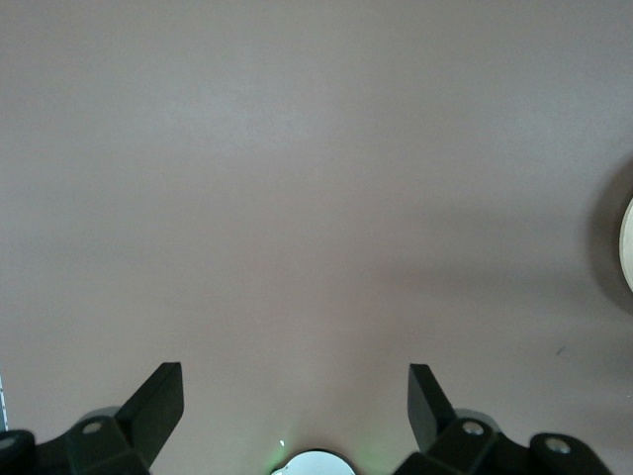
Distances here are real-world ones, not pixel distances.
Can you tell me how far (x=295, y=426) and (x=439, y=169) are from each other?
0.526m

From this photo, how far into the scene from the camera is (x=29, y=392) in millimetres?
764

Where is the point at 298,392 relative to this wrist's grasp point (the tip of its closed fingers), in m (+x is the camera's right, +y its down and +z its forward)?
(-0.029, 0.213, 0.534)

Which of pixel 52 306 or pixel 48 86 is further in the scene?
pixel 52 306

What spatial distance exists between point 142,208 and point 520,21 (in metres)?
0.650

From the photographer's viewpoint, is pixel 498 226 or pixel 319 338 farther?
pixel 319 338

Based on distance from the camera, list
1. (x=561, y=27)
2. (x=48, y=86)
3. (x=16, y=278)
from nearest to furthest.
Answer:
(x=561, y=27) < (x=48, y=86) < (x=16, y=278)

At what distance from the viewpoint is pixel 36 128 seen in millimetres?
646

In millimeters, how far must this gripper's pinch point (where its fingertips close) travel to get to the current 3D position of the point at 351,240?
472

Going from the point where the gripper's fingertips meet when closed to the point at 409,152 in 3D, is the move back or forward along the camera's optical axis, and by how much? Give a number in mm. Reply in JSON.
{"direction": "forward", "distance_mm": 423}

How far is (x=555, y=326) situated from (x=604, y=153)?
0.907 ft

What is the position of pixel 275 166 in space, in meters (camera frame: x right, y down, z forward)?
(-0.071, -0.120, 0.615)

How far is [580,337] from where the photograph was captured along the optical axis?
2.038ft

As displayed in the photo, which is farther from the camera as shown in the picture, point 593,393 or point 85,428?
point 593,393

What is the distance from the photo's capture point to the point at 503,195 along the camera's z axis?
0.586m

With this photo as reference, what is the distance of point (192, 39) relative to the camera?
588 mm

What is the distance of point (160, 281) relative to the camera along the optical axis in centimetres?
68.1

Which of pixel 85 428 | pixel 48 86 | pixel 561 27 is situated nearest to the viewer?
pixel 85 428

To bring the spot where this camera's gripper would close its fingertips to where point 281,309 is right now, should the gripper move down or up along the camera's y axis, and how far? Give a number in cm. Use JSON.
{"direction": "down", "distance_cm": 5.5}

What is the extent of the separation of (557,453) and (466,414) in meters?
0.655

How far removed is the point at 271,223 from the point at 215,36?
30.0 cm

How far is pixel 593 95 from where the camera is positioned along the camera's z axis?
544mm

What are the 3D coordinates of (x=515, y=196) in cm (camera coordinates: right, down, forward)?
(30.1, -6.9, 58.5)

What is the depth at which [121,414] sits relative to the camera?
11.6cm

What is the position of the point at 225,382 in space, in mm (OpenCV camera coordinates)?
(-176, 262, 711)

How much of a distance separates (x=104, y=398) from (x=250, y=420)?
0.296 metres

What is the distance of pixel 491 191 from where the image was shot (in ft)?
1.926
